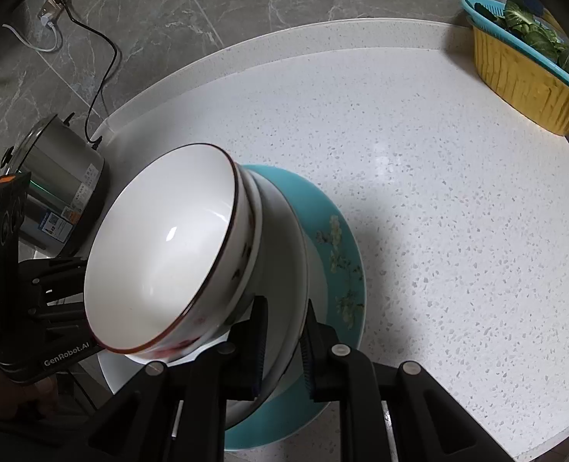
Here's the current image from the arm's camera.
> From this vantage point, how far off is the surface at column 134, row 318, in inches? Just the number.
4
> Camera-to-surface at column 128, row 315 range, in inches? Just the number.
4
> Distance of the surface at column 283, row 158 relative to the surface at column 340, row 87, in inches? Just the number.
5
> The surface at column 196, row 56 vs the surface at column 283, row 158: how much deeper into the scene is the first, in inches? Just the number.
5
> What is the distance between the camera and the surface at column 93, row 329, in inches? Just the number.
3
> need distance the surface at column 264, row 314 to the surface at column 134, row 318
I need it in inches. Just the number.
3
